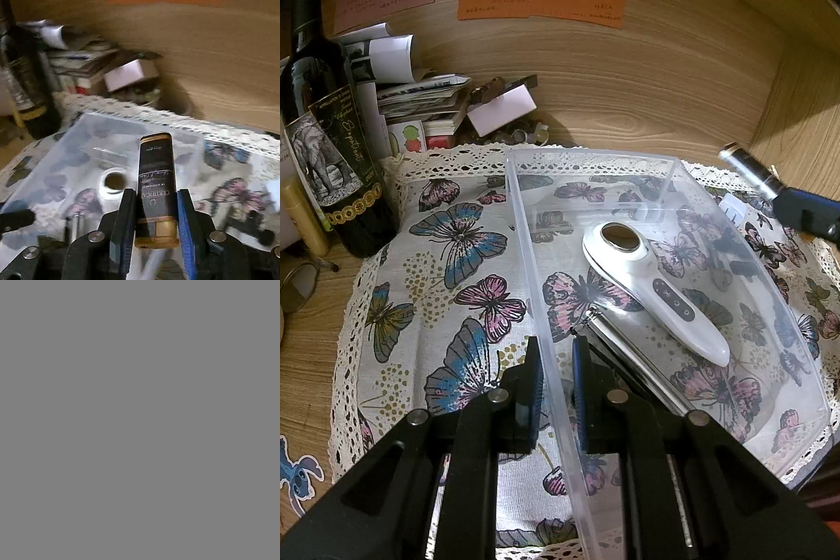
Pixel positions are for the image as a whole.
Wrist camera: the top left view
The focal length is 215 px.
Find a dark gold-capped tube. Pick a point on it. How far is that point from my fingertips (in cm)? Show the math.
Where the fingertips would meet: at (155, 203), depth ~ 12.9 cm
Dark gold-capped tube: at (156, 185), depth ~ 12.0 cm
Forward = object depth - fingertip depth = 12.0 - 12.9 = -0.9 cm
Right of the fingertips ~ 0.1 cm
Down from the fingertips ~ -1.3 cm
Distance = sqrt(forward**2 + right**2 + down**2) = sqrt((-0.9)**2 + 0.1**2 + (-1.3)**2) = 1.6 cm
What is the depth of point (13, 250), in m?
0.201
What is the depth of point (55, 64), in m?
0.325
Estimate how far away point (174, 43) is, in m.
0.348
